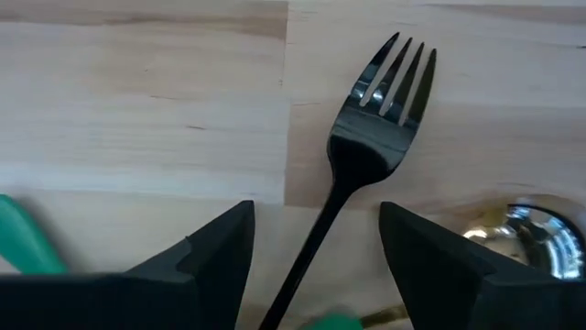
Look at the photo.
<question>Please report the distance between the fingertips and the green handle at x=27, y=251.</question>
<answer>My estimate: 105 mm.</answer>
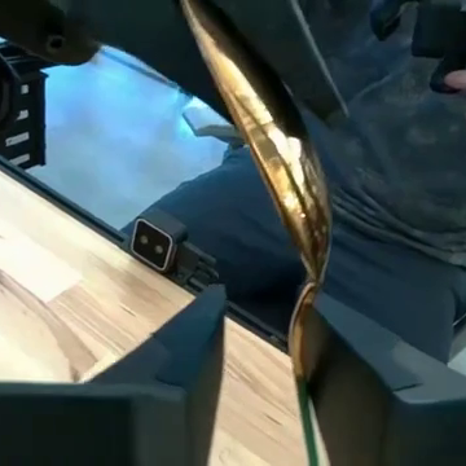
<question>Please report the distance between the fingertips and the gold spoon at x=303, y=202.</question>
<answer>My estimate: 41 mm.</answer>
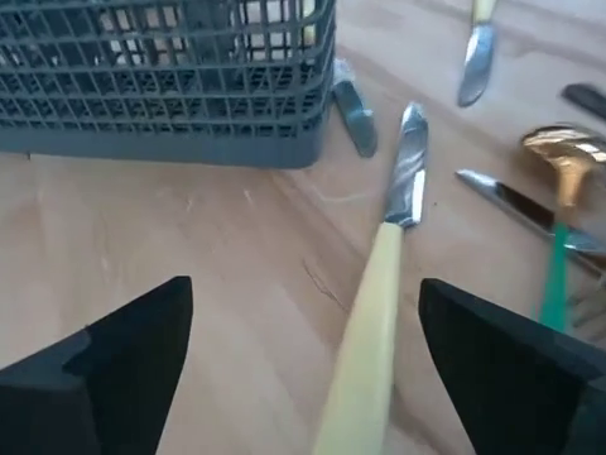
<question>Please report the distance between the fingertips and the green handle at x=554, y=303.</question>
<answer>My estimate: 98 mm.</answer>
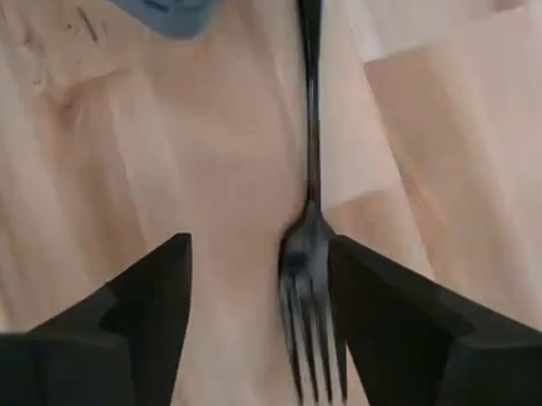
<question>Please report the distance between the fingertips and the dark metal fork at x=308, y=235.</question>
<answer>My estimate: 63 mm.</answer>
